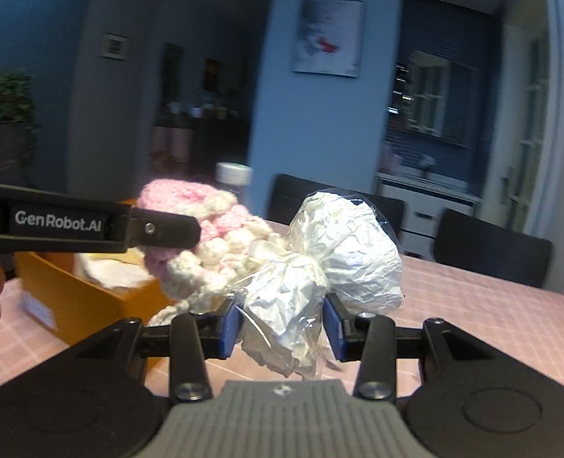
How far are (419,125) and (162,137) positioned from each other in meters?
2.279

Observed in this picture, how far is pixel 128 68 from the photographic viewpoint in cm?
210.4

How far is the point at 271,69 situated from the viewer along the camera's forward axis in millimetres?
1947

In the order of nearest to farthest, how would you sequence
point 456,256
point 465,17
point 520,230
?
point 456,256
point 520,230
point 465,17

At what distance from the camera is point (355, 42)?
5.597 ft

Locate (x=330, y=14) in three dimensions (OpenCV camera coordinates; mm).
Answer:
(313, -1402, 1694)

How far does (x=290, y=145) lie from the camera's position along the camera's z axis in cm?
205.4

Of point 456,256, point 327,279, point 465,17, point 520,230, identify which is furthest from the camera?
point 465,17

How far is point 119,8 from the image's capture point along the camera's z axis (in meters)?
1.735

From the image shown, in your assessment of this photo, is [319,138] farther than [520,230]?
Yes

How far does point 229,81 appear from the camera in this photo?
3.538 m

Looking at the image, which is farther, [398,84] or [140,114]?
[140,114]

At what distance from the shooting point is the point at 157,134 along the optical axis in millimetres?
2694

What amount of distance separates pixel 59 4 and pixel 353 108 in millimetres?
2121

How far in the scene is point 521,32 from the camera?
4.221 feet

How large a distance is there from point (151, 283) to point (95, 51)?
234.3cm

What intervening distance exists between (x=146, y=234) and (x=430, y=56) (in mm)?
2635

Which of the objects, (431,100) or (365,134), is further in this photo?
(431,100)

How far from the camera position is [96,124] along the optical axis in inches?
78.66

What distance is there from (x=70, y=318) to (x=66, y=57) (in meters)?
2.147

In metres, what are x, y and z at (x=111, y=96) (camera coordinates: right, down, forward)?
(-1.344, -1.034, 2.048)

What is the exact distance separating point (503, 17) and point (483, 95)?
27.26 inches

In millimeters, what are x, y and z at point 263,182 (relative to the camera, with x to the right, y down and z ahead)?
(-133, -327, 2191)
